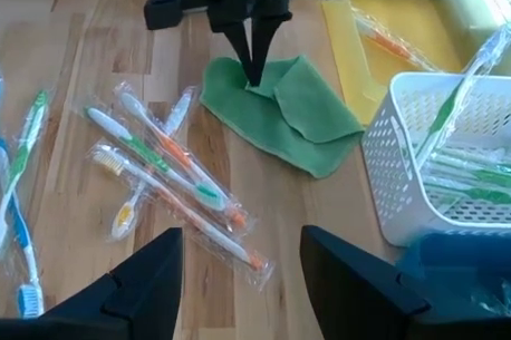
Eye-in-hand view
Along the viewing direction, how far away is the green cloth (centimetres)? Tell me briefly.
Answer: The range from the camera to the green cloth is 38.4 centimeters.
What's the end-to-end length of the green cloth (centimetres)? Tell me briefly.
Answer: The estimate for the length of the green cloth is 17.9 centimeters.
